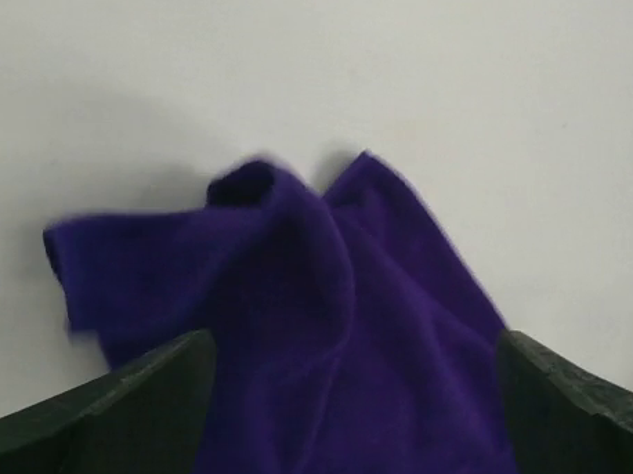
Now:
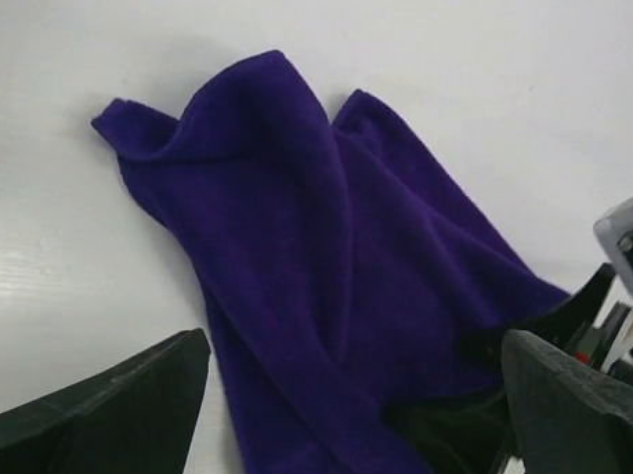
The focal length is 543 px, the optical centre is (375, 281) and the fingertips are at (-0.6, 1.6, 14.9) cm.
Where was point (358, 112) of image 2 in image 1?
[362, 181]
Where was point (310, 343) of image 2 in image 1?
out of view
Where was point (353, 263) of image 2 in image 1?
[334, 382]
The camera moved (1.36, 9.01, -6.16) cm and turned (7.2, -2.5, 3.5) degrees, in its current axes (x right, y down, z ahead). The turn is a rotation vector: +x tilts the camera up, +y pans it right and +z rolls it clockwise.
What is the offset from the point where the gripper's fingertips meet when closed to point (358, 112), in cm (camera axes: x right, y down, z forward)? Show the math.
Same point in image 1: (362, 181)
Lens distortion: small
Corrected for the turn = (362, 181) rotated by (-7.2, 2.5, -3.5) degrees = (382, 251)
Shift in y = 251 − 112 = 139 px
Pixels from centre = 251 − 281 = -30 px
Depth = (focal length × move down − pixels from centre × move ahead) / shift = (543 × 9.01 − (-30) × (-6.16)) / 139 = (4892.43 − 184.8) / 139 = 4707.63 / 139 = 33.9 cm
Right of the camera = (x − centre x) × depth / focal length = (358 − 375) × 33.9 / 543 = -1.1 cm
Down from the camera = (y − centre y) × depth / focal length = (112 − 281) × 33.9 / 543 = -10.6 cm
From the fingertips = (right, down, depth) − fingertips = (-1.1, -10.6, 33.9) − (-0.6, 1.6, 14.9) = (-0.5, -12.2, 19.0) cm
Between the fingers? no
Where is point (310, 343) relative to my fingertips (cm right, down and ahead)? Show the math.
Same point in image 1: out of view, so can't triangulate
Depth by eye ≈ 30.7 cm
Right of the camera = (x − centre x) × depth / focal length = (310 − 375) × 30.7 / 543 = -3.7 cm
Down from the camera = (y − centre y) × depth / focal length = (343 − 281) × 30.7 / 543 = 3.5 cm
From the fingertips = (right, down, depth) − fingertips = (-3.7, 3.5, 30.7) − (-0.6, 1.6, 14.9) = (-3.1, 1.9, 15.8) cm
Between the fingers? no
